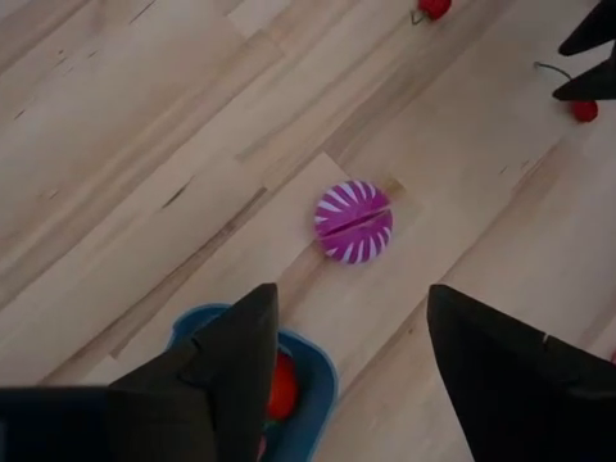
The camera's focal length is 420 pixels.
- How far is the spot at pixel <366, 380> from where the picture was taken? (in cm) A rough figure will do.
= 31
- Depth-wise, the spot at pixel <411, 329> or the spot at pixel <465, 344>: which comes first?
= spot at pixel <465, 344>
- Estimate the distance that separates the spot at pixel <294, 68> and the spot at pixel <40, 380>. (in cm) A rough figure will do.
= 28
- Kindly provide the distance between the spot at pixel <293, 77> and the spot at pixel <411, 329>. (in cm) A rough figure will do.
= 21
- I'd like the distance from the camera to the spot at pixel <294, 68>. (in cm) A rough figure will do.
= 31
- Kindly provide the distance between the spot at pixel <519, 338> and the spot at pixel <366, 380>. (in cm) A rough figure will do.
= 25
